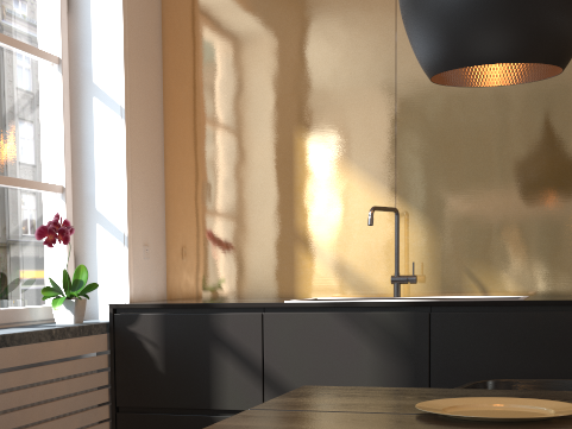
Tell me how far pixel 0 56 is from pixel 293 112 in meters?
49.1

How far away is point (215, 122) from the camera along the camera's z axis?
4.86 metres

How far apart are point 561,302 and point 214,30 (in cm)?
204

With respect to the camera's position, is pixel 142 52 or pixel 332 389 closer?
pixel 332 389

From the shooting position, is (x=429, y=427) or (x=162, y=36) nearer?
(x=429, y=427)

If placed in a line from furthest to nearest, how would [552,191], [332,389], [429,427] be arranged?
[552,191]
[332,389]
[429,427]

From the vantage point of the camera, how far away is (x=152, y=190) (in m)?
4.77

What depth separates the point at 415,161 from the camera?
462 centimetres

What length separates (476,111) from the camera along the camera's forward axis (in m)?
4.57

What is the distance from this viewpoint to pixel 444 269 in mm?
4567

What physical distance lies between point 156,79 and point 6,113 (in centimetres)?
4837

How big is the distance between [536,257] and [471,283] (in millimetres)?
279

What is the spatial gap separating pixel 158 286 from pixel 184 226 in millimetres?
309

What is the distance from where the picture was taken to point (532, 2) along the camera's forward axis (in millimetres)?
2204

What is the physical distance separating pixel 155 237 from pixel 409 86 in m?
1.28

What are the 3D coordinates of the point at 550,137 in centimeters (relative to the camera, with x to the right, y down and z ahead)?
(106, -30, 449)

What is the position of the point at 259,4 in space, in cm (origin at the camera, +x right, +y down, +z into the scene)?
(-12, -92, 484)

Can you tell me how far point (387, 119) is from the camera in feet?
15.3

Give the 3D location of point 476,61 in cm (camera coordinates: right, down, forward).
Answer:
(38, -30, 226)

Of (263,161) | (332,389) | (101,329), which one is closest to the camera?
(332,389)

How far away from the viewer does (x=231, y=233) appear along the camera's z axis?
482 centimetres

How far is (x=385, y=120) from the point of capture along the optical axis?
4.67m

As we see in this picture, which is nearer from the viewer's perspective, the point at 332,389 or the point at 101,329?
the point at 332,389
